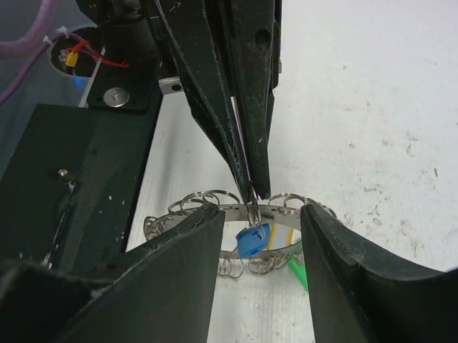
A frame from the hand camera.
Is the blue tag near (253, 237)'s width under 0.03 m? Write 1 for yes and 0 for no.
1
